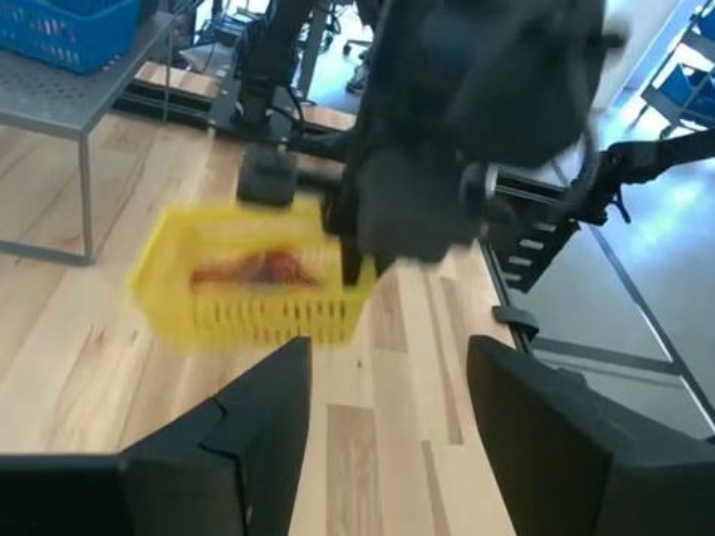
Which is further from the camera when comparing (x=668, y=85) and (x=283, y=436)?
(x=668, y=85)

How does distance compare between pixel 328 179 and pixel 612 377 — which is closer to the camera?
pixel 328 179

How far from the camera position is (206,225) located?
340mm

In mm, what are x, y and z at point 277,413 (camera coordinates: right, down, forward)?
(-12, 22, 72)

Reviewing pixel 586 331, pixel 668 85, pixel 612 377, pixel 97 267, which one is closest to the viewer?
pixel 97 267

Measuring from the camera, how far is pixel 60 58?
0.430 m

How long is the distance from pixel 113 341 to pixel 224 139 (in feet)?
1.312

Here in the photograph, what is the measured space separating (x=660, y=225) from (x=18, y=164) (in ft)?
11.354

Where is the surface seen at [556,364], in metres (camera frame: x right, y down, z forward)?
(0.770, 0.373, 1.872)

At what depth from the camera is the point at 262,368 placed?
0.086 m

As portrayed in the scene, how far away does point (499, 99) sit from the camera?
18.6cm

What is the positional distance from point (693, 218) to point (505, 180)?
3.240 metres

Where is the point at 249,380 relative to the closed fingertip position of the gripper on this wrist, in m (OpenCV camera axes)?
(-0.027, -0.001, -0.029)

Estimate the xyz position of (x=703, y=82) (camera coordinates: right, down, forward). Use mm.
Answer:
(2700, -1447, 3769)

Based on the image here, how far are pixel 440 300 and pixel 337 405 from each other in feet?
0.705

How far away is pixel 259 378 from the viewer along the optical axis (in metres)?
0.081

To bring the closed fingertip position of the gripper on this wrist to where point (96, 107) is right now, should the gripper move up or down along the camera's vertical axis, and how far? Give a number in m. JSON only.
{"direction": "up", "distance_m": 0.157}

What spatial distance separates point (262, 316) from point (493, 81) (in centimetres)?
18.6

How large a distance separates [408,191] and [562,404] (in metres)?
0.190

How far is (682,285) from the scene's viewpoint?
8.556 feet

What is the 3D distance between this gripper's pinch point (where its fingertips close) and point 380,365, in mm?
394

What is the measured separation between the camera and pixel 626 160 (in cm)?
78.8

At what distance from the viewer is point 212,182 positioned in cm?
64.0

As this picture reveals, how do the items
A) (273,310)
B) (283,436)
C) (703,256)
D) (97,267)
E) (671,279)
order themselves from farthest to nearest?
1. (703,256)
2. (671,279)
3. (97,267)
4. (273,310)
5. (283,436)

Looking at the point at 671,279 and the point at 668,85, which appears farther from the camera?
the point at 668,85

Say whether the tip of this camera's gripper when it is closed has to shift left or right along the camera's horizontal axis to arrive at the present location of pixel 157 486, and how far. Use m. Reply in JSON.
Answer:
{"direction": "left", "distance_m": 0.024}

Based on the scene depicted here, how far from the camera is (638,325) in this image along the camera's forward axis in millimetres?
2223
